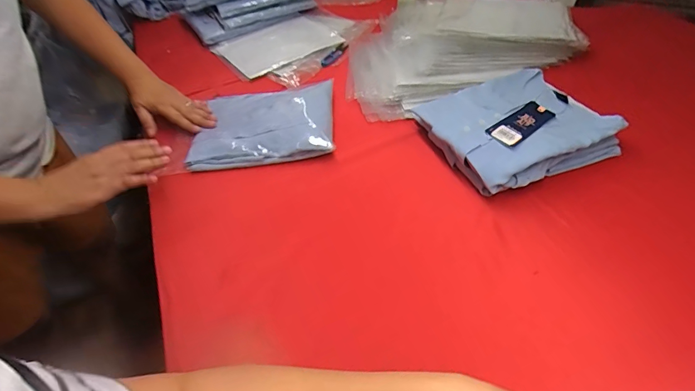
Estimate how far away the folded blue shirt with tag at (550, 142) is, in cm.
67.1
